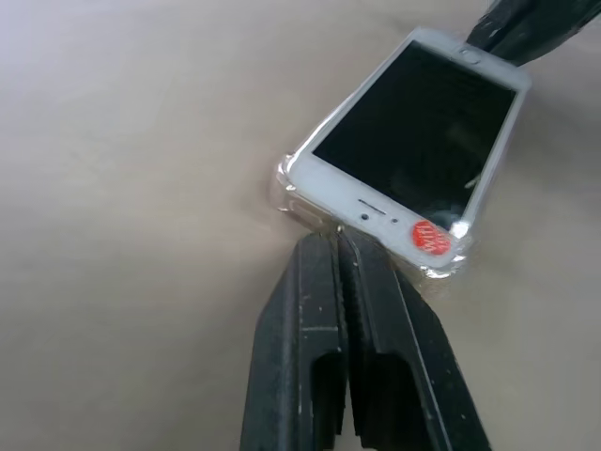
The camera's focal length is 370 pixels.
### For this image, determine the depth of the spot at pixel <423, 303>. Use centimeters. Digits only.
6.6

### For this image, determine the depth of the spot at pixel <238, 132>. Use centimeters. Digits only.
13.4

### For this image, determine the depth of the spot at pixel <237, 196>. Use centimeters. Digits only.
11.8

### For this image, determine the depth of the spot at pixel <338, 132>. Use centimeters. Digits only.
12.6

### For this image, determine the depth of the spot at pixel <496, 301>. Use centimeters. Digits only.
11.1

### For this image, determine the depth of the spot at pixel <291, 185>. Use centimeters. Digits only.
11.0

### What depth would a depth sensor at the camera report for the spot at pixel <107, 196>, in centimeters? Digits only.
10.8

